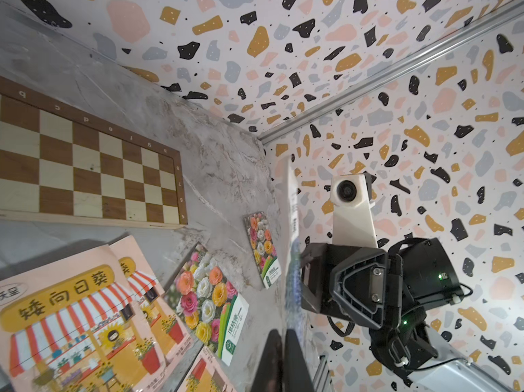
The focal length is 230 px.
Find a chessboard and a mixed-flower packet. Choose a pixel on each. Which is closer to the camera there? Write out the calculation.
Chessboard: pixel (53, 164), depth ~ 22.7 cm
Mixed-flower packet: pixel (211, 307), depth ~ 39.3 cm
Depths: 22.7 < 39.3
Closer: chessboard
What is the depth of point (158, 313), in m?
0.311
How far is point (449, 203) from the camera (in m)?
0.665
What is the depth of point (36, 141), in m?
0.220
